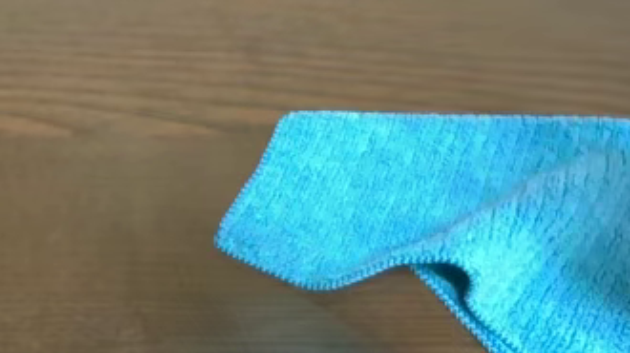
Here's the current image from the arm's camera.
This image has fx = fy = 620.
So how far away from us is point [415, 18] in this picture, in cm? Digits only.
40.9

Relative to point [524, 287], how far back does point [380, 96] sit, in cm? Digits only.
9.0

Guess how far point [117, 113] is from the lens. I need it in cm. Digits only.
31.1

Would point [375, 73] be more than 80cm from the camera in this shot? (Y/N)
N.

